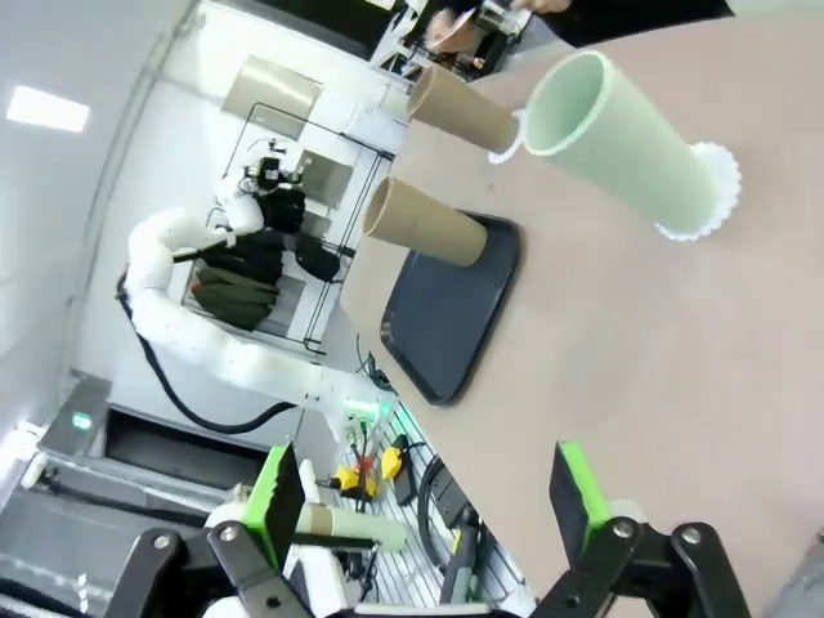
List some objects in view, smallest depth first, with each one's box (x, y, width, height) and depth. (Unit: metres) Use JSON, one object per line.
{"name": "white scalloped coaster", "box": [655, 142, 87, 100], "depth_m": 0.319}
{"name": "light green cup", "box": [524, 52, 193, 182], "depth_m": 0.323}
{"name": "brown paper cup", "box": [364, 178, 123, 89], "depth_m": 0.573}
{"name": "brown paper cup", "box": [408, 66, 111, 87], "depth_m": 0.582}
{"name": "black tray", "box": [381, 212, 140, 194], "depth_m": 0.695}
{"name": "dark hanging clothes", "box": [202, 230, 81, 55], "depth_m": 3.922}
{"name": "dark hanging clothes", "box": [255, 188, 50, 46], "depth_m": 3.929}
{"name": "dark hanging clothes", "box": [191, 267, 87, 65], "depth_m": 3.963}

